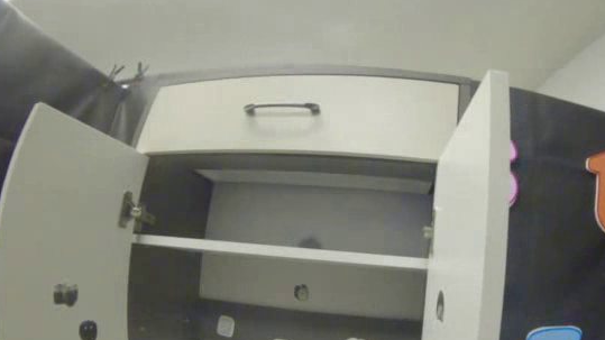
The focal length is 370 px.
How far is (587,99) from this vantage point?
1784mm

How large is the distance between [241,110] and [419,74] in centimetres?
27.6

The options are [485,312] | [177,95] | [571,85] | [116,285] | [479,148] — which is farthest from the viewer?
[571,85]

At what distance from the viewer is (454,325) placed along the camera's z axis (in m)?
0.226

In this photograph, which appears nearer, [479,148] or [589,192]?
[479,148]

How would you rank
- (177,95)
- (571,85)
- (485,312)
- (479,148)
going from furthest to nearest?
(571,85), (177,95), (479,148), (485,312)

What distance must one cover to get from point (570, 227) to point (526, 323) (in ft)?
0.923

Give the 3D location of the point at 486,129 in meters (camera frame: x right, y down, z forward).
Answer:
(0.120, -0.037, 0.221)

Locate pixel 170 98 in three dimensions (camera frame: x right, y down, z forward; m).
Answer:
(-0.242, -0.155, 0.609)

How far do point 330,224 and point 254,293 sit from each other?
0.773 feet

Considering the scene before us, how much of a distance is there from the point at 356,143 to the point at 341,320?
42.3 cm

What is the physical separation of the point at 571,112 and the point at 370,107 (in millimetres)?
704

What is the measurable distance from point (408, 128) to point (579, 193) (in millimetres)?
550

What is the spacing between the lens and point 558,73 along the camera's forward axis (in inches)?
91.06

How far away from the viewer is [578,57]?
2.063 m

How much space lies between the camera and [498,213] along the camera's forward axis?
0.190m

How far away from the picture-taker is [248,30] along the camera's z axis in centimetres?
251.3

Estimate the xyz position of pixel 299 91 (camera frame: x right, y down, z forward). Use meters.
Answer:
(-0.012, -0.138, 0.551)

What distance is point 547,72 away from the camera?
2442 mm

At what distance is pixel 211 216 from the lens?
797 millimetres

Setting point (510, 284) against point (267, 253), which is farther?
point (510, 284)

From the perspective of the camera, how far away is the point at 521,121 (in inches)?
31.82

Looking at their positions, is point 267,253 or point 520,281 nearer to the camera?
point 267,253
